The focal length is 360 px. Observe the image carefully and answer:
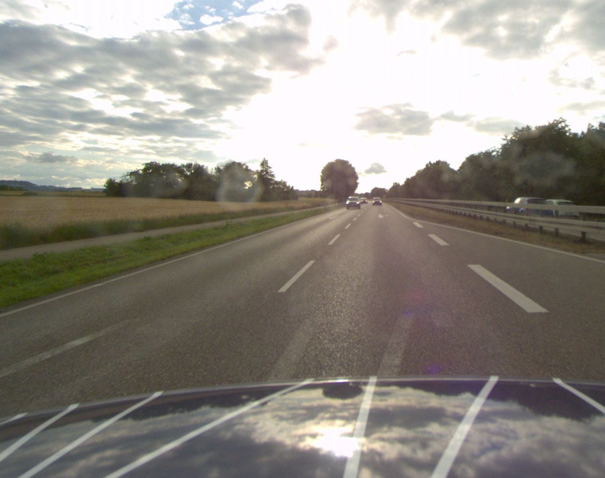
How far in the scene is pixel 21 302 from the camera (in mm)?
7317

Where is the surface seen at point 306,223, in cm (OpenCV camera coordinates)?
(49, -104, 2323)

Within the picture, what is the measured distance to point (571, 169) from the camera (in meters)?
35.4

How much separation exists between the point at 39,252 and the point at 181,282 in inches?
447

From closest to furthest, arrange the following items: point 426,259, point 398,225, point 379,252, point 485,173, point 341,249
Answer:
point 426,259, point 379,252, point 341,249, point 398,225, point 485,173

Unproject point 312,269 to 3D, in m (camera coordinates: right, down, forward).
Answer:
(0.34, 0.69, 8.62)

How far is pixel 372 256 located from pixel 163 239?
13.2 meters

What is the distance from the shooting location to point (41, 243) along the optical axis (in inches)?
717

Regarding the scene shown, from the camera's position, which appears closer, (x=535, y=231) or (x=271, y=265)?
(x=271, y=265)

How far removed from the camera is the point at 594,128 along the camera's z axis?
46385 millimetres

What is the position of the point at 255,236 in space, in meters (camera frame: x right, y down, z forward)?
(-1.84, -0.16, 16.52)

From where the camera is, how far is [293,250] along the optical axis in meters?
12.0

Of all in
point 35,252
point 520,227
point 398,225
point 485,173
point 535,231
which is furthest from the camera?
point 485,173

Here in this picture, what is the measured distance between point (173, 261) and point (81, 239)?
455 inches

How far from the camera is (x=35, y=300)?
297 inches

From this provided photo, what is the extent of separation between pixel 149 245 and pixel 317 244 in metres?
9.04

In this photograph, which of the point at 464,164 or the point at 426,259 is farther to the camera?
the point at 464,164

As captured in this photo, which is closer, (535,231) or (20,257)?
(535,231)

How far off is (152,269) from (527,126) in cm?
4136

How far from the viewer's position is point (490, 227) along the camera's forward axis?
15282 millimetres

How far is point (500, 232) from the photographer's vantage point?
13199 millimetres

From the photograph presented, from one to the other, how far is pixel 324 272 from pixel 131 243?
43.0 ft

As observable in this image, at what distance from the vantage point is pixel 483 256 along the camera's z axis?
28.6 feet
